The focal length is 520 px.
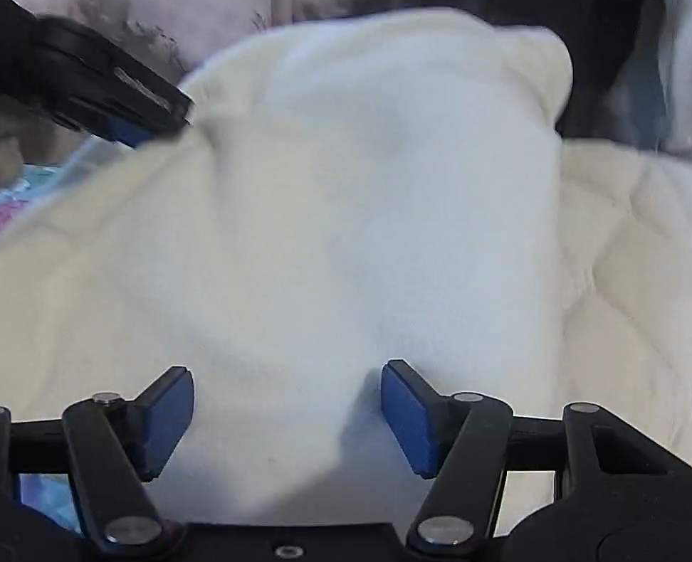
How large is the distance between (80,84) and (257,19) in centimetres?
37.8

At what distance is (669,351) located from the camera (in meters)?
0.250

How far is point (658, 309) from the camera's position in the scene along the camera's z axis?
0.870ft

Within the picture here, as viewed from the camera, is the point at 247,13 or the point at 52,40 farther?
the point at 247,13

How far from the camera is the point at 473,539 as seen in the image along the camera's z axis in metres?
0.058

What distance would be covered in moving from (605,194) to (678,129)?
47.8 centimetres

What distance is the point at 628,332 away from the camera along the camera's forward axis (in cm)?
25.6

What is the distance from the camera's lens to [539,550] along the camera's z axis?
5.5cm

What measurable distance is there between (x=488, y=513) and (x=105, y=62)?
21.3 cm

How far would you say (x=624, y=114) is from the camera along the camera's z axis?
687 millimetres

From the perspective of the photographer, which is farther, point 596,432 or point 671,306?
point 671,306

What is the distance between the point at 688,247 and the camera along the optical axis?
0.965 feet

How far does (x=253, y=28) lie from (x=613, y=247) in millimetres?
419

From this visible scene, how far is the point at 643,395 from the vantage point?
0.237 m

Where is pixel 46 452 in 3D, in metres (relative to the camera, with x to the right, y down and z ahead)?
(-0.053, 0.032, 0.081)

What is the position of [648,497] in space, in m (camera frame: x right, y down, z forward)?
(0.044, 0.031, 0.062)

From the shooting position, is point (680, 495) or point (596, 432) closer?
point (680, 495)
